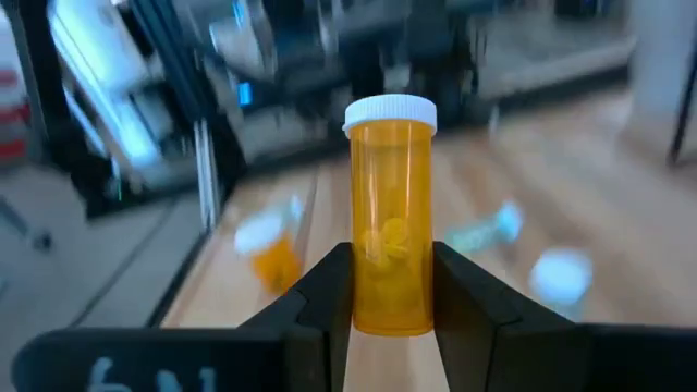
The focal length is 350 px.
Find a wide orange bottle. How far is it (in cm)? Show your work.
Location: (390, 120)
Opposite edges: (389, 95), (389, 334)
Apparent size = 334 - 95 = 239 px
Physical size ~ 6.3 cm
Distance from the camera = focal length * physical size / apparent size = 350 * 6.3 / 239 = 9.2 cm
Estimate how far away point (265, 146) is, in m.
0.639
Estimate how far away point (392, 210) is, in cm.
9.3
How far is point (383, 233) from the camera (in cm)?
9.3
